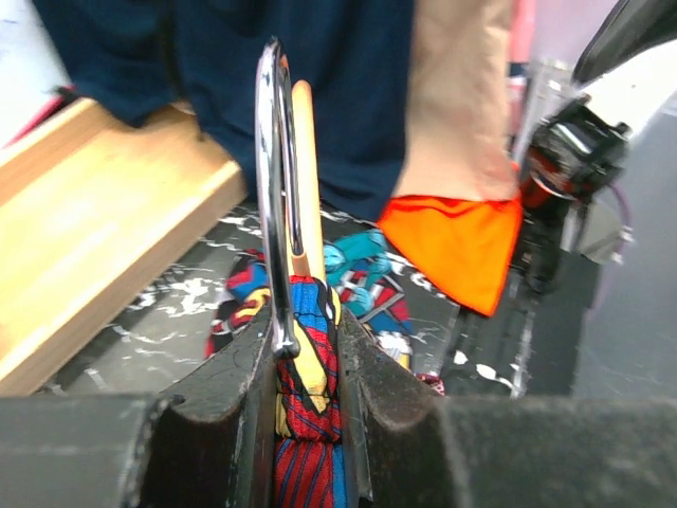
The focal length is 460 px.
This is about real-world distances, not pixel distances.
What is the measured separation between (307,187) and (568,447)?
0.13 m

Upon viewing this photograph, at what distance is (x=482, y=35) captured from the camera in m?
0.46

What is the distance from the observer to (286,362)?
111mm

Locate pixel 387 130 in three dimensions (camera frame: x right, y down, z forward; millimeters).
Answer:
(53, -135, 506)

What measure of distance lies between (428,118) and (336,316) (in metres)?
0.46

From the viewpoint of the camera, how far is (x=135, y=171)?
57.0 centimetres

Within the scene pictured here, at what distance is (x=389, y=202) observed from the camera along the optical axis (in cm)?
53.9

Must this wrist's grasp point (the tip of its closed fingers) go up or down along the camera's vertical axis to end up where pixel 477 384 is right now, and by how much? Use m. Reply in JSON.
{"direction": "down", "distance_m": 0.113}

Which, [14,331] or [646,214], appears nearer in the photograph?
[14,331]

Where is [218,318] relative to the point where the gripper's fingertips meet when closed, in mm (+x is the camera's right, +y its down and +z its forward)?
(-118, 49, 331)

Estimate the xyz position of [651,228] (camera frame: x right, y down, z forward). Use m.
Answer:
(0.384, -0.032, 0.578)

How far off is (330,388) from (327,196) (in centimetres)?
46.4

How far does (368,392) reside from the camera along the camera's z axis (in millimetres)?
78

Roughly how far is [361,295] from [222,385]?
16.77 inches

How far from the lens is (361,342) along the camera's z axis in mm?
106

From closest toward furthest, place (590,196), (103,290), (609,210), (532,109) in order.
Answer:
(103,290) → (590,196) → (609,210) → (532,109)

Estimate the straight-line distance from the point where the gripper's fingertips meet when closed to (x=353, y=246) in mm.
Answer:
384

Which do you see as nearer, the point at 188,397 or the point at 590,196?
the point at 188,397

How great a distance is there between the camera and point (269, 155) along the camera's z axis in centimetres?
11.0

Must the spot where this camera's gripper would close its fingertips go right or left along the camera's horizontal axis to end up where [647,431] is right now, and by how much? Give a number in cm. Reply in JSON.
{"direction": "right", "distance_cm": 3.2}

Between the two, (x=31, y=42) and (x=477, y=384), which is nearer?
(x=477, y=384)

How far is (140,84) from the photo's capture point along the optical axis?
22.60 inches

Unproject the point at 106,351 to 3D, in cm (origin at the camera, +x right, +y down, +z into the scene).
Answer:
(-24.0, 10.1, 45.7)

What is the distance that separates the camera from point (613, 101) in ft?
1.46

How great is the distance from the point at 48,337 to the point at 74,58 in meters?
0.37

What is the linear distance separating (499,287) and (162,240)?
371mm

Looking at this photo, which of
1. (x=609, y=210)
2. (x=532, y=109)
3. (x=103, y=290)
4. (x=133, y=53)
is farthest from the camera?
(x=532, y=109)
